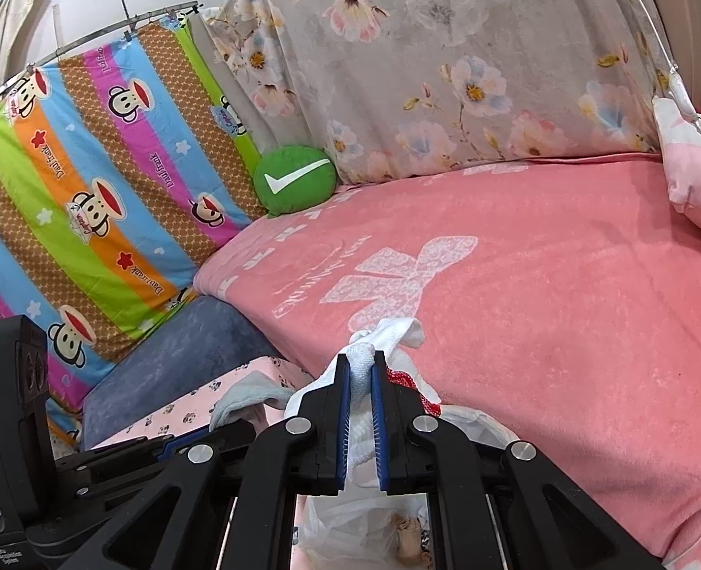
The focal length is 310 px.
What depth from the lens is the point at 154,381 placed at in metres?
0.738

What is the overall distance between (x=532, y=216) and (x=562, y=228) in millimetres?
78

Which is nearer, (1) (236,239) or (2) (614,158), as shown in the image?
(2) (614,158)

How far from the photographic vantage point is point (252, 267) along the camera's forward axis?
36.41 inches

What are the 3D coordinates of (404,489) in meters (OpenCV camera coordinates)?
(0.013, 0.051, 0.066)

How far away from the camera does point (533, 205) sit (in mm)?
530

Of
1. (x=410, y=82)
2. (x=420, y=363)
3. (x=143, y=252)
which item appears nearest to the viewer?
(x=420, y=363)

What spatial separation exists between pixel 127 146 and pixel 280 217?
2.342 feet

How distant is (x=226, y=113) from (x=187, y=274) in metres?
0.683

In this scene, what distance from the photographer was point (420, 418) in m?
0.080

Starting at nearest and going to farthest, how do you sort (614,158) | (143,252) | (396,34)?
(614,158) → (396,34) → (143,252)

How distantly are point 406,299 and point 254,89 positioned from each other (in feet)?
3.629

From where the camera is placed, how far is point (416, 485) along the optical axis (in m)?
0.066

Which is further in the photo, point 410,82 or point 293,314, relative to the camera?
point 410,82

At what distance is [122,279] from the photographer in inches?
35.83

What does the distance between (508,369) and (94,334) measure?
48.32 inches

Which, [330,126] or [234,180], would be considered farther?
[234,180]

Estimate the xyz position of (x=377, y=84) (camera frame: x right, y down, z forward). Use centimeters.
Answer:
(7.6, -60.7, 81.2)

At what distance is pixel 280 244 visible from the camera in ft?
3.190

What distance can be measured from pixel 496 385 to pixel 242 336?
2.484 ft

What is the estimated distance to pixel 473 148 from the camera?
2.604 ft

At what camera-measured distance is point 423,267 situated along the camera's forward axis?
1.747ft

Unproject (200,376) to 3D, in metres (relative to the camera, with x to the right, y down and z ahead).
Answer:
(-0.426, 0.257, 0.796)
